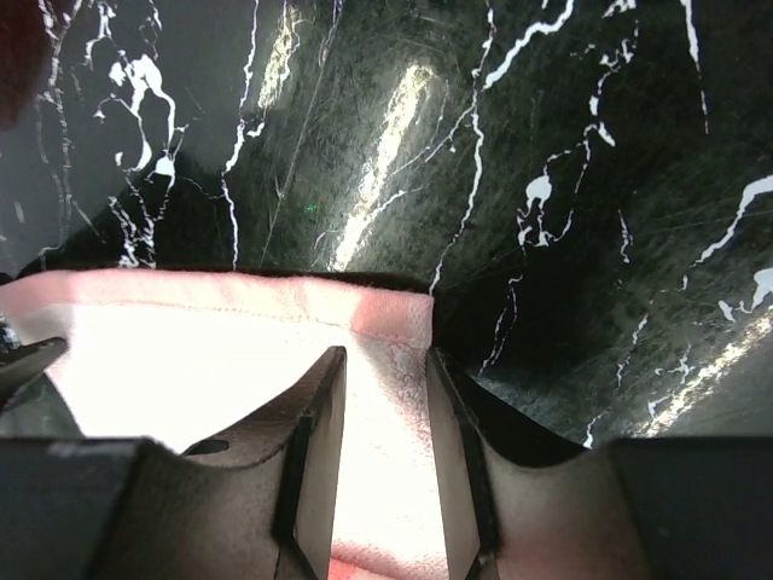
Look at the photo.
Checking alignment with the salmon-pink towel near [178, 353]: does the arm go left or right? Left, that's it.
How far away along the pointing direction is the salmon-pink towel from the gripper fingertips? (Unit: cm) That'd be 3.3 cm.
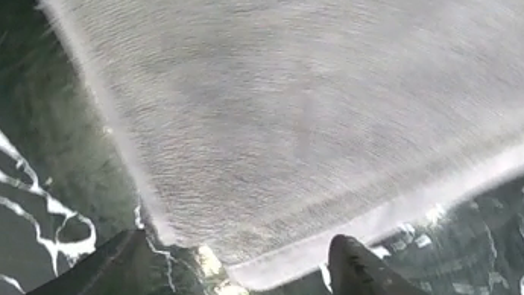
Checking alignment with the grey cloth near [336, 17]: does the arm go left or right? Right, that's it.
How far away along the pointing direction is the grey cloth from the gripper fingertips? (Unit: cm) That'd be 10.6 cm.
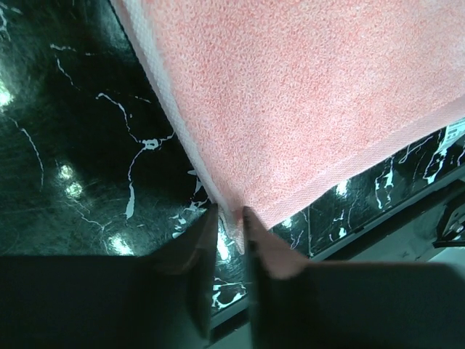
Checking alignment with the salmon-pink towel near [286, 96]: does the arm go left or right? Right, that's it.
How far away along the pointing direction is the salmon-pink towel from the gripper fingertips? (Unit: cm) That'd be 2.7 cm.
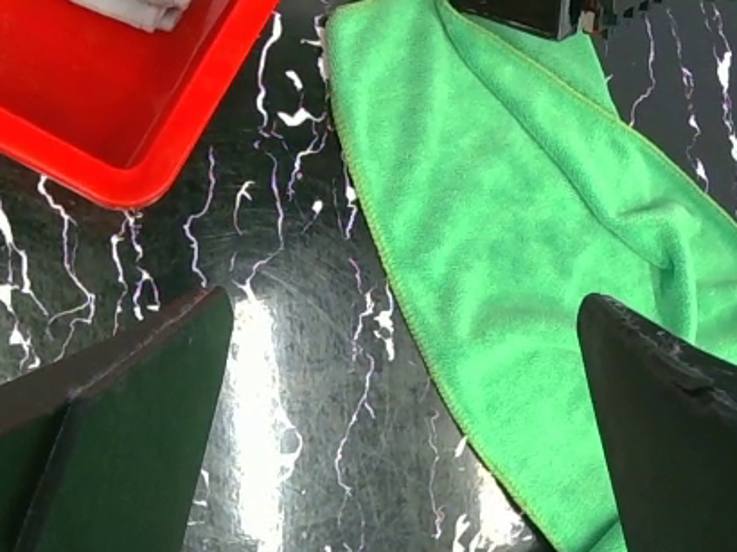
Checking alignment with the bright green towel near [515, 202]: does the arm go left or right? Right, that's it.
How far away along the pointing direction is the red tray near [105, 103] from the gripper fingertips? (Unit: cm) That'd be 17.1 cm.
